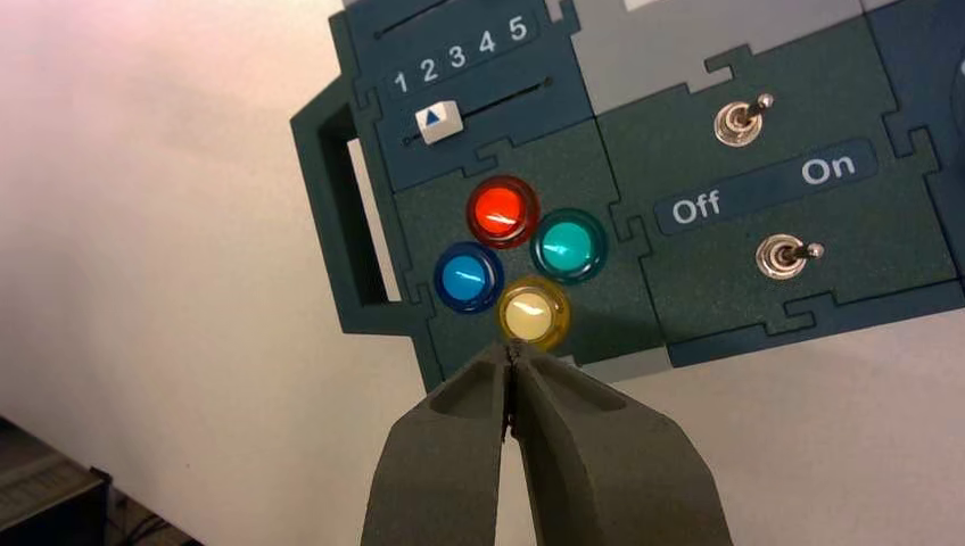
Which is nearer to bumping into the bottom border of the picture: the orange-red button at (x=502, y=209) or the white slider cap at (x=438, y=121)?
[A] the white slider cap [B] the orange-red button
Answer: B
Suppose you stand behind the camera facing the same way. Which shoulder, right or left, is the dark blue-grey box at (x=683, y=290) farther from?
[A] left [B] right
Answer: A
